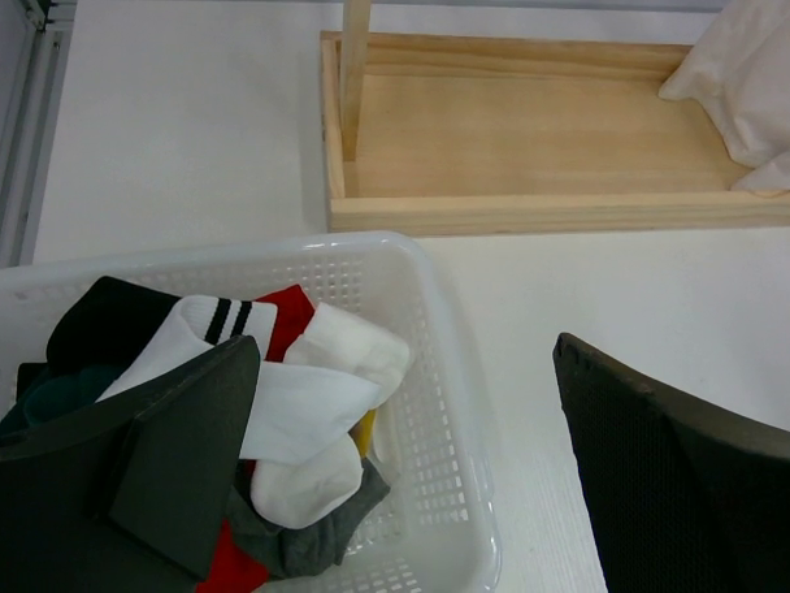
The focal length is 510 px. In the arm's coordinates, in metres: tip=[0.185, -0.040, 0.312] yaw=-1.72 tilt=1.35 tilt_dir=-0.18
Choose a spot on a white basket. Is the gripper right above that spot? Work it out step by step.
White basket: pixel (430, 540)
Spot straight below the gripper: (360, 461)
Gap right in the image ≈ 0.054 m
Gap up in the image ≈ -0.050 m
Image right, in the arm's axes = (cos(yaw), sin(yaw)) = (cos(-1.72), sin(-1.72)) = (-0.149, -0.989)
Image up, in the arm's axes = (-sin(yaw), cos(yaw)) = (0.989, -0.149)
Move = gap right × image right + gap up × image up = 0.054 × (-0.149, -0.989) + (-0.050) × (0.989, -0.149) = (-0.057, -0.046) m
Target = tip + move = (0.185, -0.040) + (-0.057, -0.046) = (0.128, -0.086) m
Distance to move = √((-0.057)² + (-0.046)²) = 0.073 m
Lined up (within 0.02 m)? 0.073 ≥ 0.02, so no
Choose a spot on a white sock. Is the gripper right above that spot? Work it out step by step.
White sock: pixel (291, 496)
Spot straight below the gripper: (360, 461)
Gap right in the image ≈ -0.046 m
Gap up in the image ≈ -0.023 m
Image right, in the arm's axes = (cos(yaw), sin(yaw)) = (cos(-1.72), sin(-1.72)) = (-0.149, -0.989)
Image up, in the arm's axes = (-sin(yaw), cos(yaw)) = (0.989, -0.149)
Move = gap right × image right + gap up × image up = -0.046 × (-0.149, -0.989) + (-0.023) × (0.989, -0.149) = (-0.016, 0.049) m
Target = tip + move = (0.185, -0.040) + (-0.016, 0.049) = (0.169, 0.009) m
Distance to move = √((-0.016)² + 0.049²) = 0.052 m
Lined up (within 0.02 m)? 0.052 ≥ 0.02, so no
